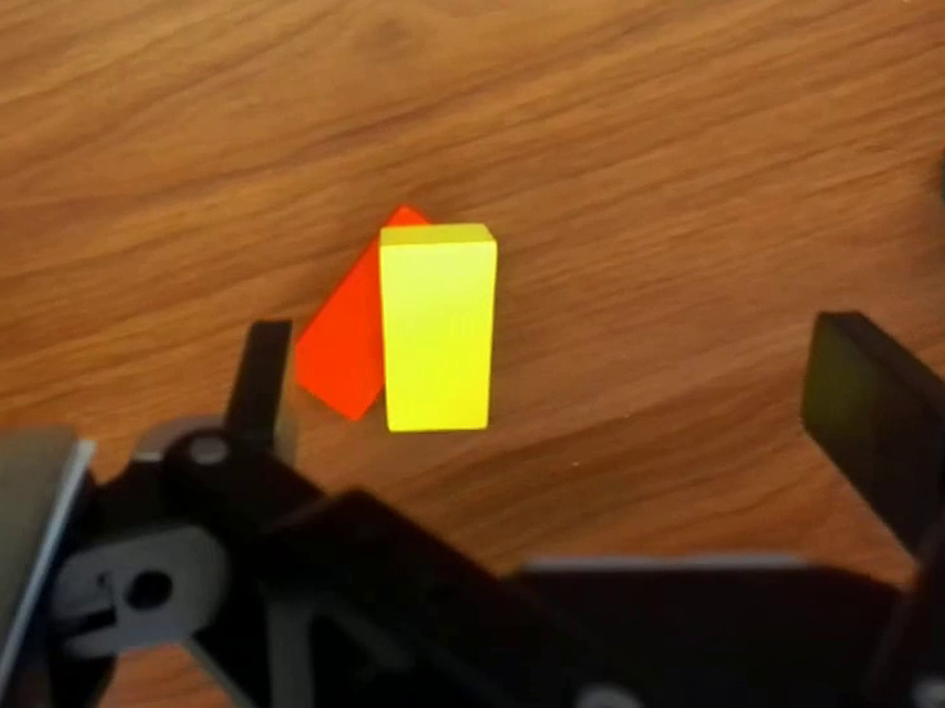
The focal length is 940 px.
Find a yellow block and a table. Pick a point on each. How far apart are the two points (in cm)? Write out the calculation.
Yellow block: at (438, 336), depth ~ 25.2 cm
Table: at (689, 125), depth ~ 28.1 cm
Difference across the image ~ 9.7 cm
Depth difference = 28.1 - 25.2 = 2.9 cm
Total distance = sqrt(difference across the image**2 + depth difference**2) = sqrt(9.7**2 + 2.9**2) = 10.1 cm
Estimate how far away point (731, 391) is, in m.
0.296
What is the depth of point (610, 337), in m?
0.294
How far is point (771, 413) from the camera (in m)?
0.297
